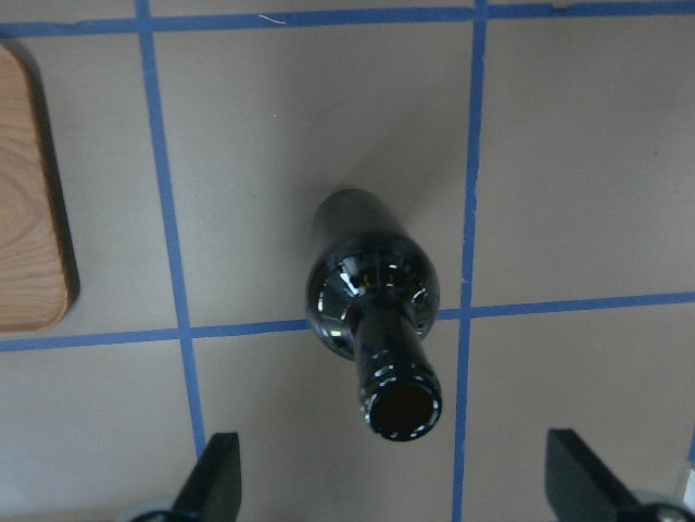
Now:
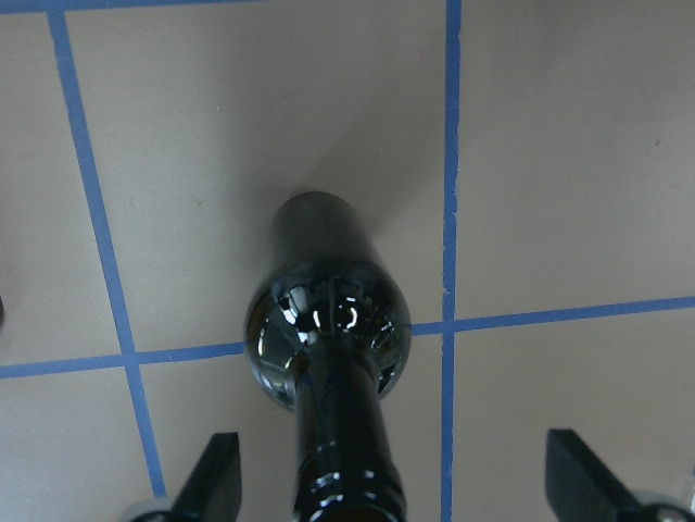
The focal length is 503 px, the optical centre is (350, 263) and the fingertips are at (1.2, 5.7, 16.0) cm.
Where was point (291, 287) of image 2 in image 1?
[343, 257]
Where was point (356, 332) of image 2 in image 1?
[399, 286]
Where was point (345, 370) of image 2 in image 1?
[390, 316]
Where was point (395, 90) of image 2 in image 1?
[426, 104]
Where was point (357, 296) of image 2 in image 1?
[399, 264]
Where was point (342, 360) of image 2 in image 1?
[388, 308]
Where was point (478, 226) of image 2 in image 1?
[494, 224]
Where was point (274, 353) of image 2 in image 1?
[332, 309]
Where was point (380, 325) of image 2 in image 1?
[415, 288]
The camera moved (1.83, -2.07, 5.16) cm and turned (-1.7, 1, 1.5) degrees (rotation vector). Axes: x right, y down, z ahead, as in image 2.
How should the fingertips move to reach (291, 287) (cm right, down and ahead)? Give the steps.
Match in image 1: (343, 257)
Lens distortion: small
With the camera's turn undone = (343, 257) rotated by (1.7, -1, -1.5) degrees = (334, 242)
Disparity in y = 242 − 287 = -45 px
Pixels from centre = 242 − 263 = -21 px
Depth = (focal length × move down − pixels from centre × move ahead) / disparity = (503 × (-2.07) − (-21) × 5.16) / (-45) = (-1041.21 − (-108.36)) / (-45) = -932.85 / (-45) = 20.7 cm
Right of the camera = (x − centre x) × depth / focal length = (291 − 350) × 20.7 / 503 = -2.4 cm
Down from the camera = (y − centre y) × depth / focal length = (287 − 263) × 20.7 / 503 = 1.0 cm
Offset = (right, down, depth) − fingertips = (-2.4, 1.0, 20.7) − (1.2, 5.7, 16.0) = (-3.6, -4.7, 4.7) cm
Between the fingers? no
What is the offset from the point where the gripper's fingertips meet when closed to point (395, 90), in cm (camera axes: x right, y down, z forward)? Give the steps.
Match in image 1: (426, 104)
Lens distortion: small
With the camera's turn undone = (426, 104) rotated by (1.7, -1, -1.5) degrees = (413, 86)
Disparity in x = 413 − 395 = 18 px
Pixels from centre = 413 − 350 = 63 px
Depth = (focal length × move right − pixels from centre × move ahead) / disparity = (503 × 1.83 − 63 × 5.16) / 18 = (920.49 − 325.08) / 18 = 595.41 / 18 = 33.1 cm
Right of the camera = (x − centre x) × depth / focal length = (395 − 350) × 33.1 / 503 = 3.0 cm
Down from the camera = (y − centre y) × depth / focal length = (90 − 263) × 33.1 / 503 = -11.4 cm
Offset = (right, down, depth) − fingertips = (3.0, -11.4, 33.1) − (1.2, 5.7, 16.0) = (1.8, -17.1, 17.1) cm
Between the fingers? no
